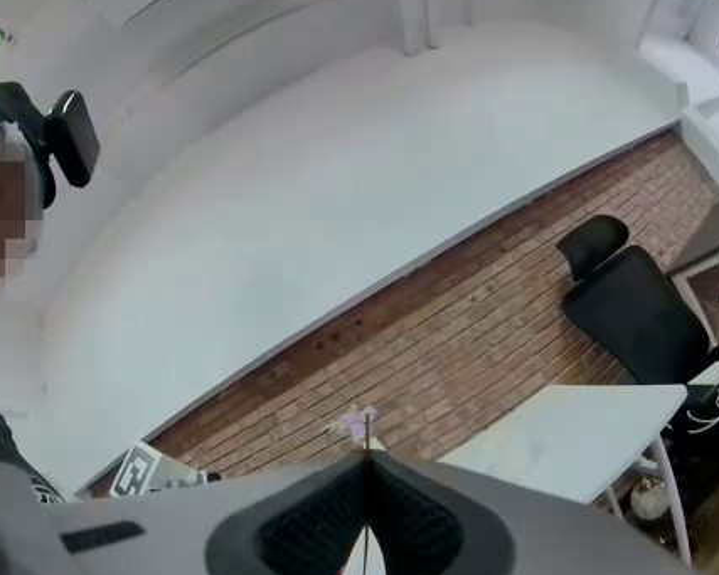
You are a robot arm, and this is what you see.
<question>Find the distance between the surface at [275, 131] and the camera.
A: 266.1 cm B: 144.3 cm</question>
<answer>B: 144.3 cm</answer>
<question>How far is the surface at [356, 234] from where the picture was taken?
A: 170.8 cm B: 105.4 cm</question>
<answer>B: 105.4 cm</answer>
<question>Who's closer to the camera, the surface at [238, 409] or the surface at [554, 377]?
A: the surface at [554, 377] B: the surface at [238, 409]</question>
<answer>A: the surface at [554, 377]</answer>
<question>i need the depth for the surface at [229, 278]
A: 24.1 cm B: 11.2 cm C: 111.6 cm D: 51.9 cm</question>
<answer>C: 111.6 cm</answer>
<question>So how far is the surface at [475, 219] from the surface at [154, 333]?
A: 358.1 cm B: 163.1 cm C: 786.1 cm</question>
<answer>B: 163.1 cm</answer>
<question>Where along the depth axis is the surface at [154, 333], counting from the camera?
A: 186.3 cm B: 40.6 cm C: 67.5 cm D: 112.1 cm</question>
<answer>D: 112.1 cm</answer>
